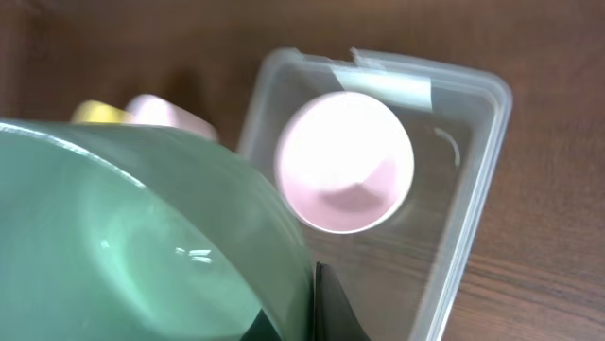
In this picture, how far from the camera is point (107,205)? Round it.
Around 12 cm

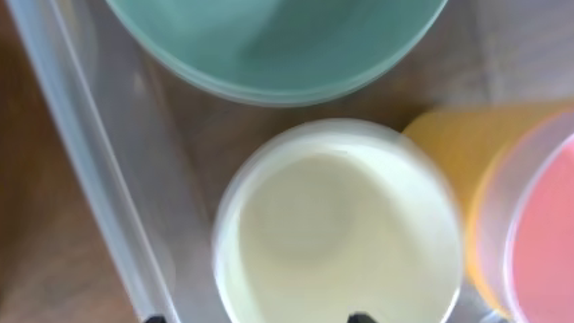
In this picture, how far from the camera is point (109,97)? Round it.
Around 20 cm

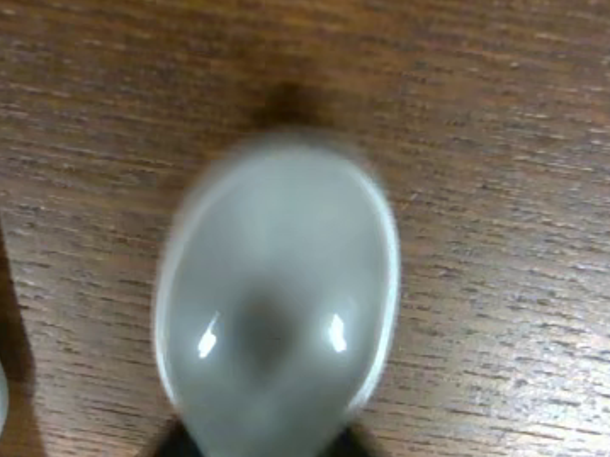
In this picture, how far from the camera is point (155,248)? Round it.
Around 8 cm

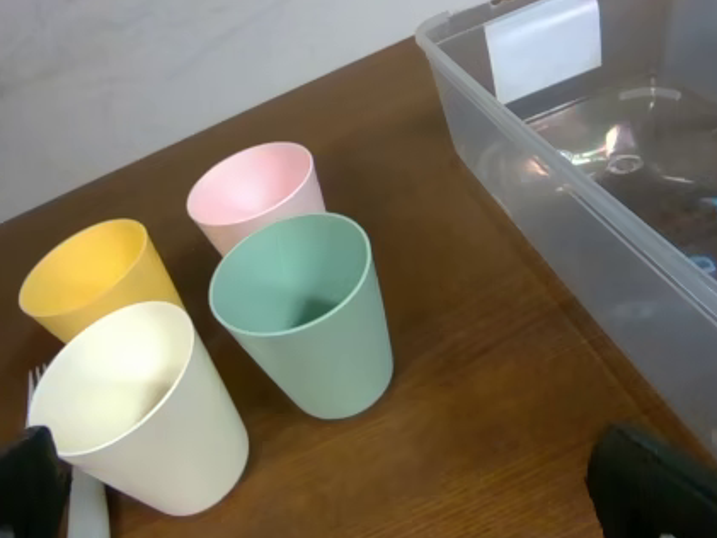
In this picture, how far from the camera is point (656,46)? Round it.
Around 40 cm

